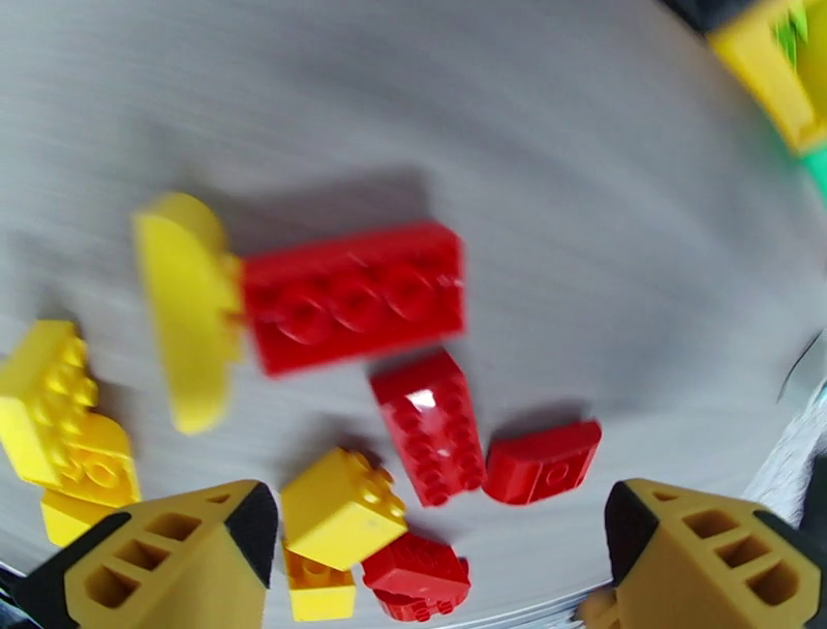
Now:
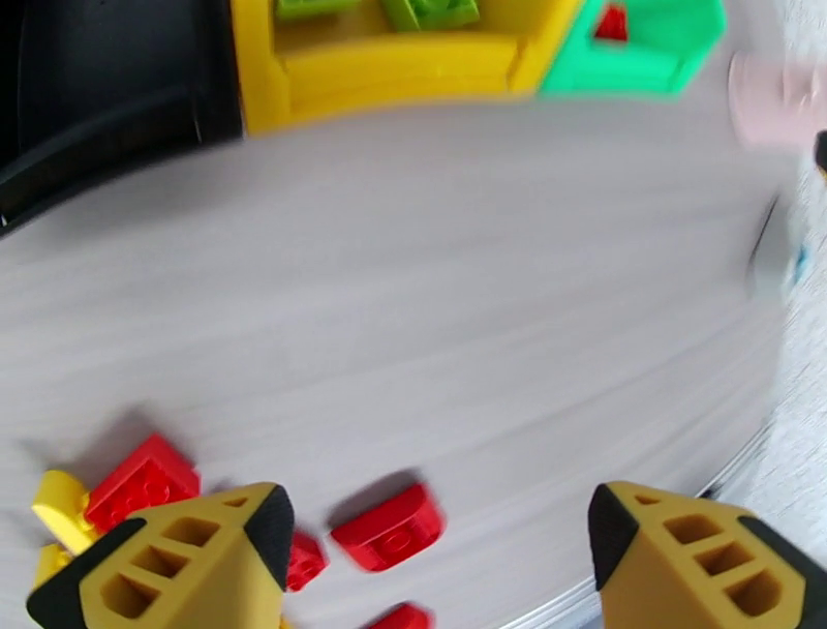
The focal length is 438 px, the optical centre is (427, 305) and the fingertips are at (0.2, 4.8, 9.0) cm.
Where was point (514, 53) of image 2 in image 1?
[812, 118]
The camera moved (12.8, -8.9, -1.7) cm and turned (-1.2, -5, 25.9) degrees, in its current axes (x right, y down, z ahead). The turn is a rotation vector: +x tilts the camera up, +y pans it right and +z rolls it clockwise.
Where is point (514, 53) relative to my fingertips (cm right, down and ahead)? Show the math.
Match in image 1: (812, 118)
Lens distortion: too large to triangulate
Estimated depth ≈ 14.5 cm
Right of the camera ≈ 3.4 cm
Down from the camera ≈ -9.7 cm
Offset = (right, down, depth) − fingertips = (3.4, -9.7, 14.5) − (0.2, 4.8, 9.0) = (3.2, -14.5, 5.5) cm
Between the fingers? no
